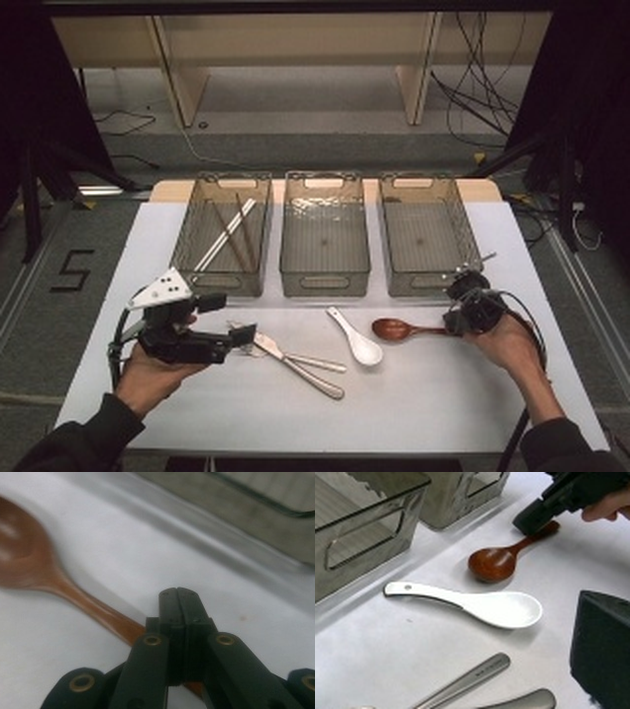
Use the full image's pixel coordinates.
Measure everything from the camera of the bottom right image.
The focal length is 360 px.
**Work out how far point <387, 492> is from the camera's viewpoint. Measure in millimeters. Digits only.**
344

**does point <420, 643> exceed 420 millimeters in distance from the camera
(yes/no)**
no

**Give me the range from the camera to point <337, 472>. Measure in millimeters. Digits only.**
371

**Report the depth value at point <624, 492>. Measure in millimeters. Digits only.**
381

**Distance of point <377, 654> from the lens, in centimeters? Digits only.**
26.2

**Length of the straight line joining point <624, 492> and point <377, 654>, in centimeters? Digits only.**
28.5

